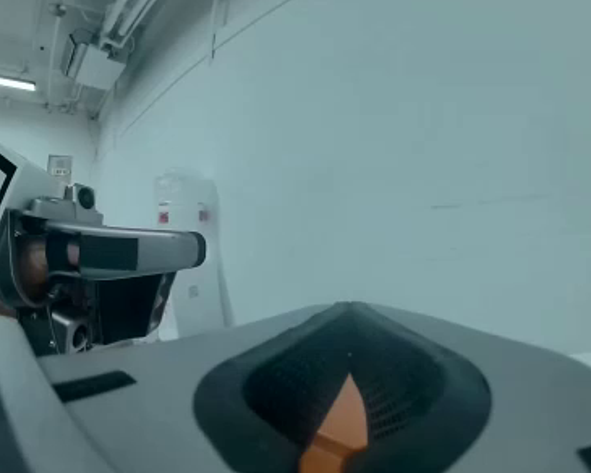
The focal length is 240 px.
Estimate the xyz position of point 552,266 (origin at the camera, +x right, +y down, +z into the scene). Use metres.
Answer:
(0.666, 0.125, 0.439)

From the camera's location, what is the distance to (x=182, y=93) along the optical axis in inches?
63.06

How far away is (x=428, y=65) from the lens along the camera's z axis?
558mm

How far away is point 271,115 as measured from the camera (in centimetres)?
101.7

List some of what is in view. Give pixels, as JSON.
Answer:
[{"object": "box", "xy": [339, 421]}]

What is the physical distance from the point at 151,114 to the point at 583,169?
2.881 metres

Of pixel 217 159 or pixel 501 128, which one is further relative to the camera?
pixel 217 159

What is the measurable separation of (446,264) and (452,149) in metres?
0.344

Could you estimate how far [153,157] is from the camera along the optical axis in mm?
1997

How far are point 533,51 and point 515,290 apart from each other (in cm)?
71.0

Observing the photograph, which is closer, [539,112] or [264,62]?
[539,112]

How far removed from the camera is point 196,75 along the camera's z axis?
145.8 cm

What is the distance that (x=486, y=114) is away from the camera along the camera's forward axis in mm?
483

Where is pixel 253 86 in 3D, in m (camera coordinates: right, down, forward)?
(-0.240, -0.720, 1.080)

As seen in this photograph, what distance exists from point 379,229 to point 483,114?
481mm

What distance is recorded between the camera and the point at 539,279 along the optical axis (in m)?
0.467

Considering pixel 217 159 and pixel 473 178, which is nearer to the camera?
pixel 473 178

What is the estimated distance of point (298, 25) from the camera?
86.1 centimetres
